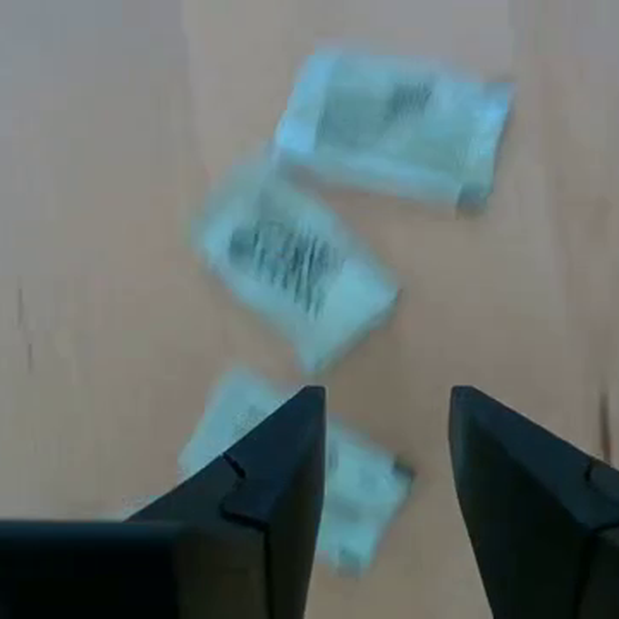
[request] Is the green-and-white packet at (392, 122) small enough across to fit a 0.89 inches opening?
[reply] no
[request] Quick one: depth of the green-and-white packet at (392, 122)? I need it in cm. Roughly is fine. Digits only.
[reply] 16
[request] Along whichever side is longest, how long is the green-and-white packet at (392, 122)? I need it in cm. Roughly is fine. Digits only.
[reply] 6
